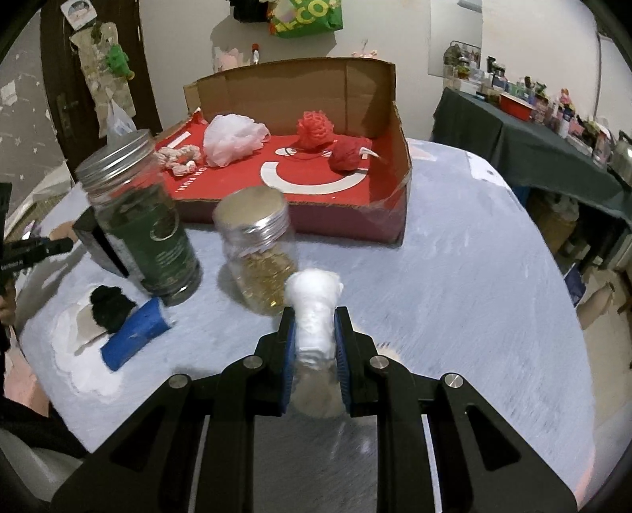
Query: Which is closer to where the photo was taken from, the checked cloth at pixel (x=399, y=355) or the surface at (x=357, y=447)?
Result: Not in frame
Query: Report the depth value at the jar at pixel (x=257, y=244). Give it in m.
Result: ~0.124 m
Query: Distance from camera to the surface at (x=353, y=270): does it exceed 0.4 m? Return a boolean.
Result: False
